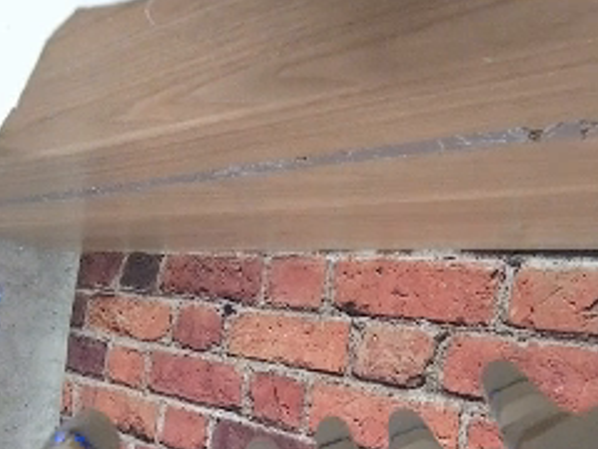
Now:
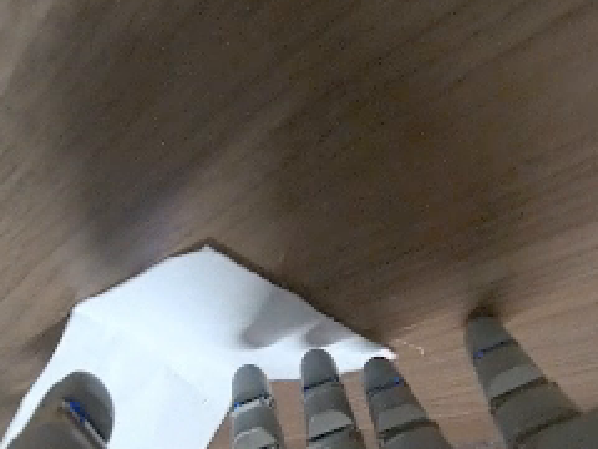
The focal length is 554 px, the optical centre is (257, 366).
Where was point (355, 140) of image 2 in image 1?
out of view
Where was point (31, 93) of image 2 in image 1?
out of view
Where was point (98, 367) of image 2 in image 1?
out of view
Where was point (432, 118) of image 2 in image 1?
out of view
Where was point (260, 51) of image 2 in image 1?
out of view
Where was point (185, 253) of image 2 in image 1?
out of view
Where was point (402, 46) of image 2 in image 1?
out of view
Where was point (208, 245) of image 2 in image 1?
out of view
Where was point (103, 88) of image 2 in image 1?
out of view
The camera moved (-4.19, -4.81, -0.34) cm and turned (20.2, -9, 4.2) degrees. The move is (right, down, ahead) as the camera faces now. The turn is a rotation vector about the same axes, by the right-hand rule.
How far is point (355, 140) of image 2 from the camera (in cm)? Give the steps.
In image 1: out of view, so can't triangulate
Depth by eye: about 11.5 cm
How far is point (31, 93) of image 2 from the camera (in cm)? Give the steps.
In image 1: out of view, so can't triangulate
Depth by eye: about 10.9 cm
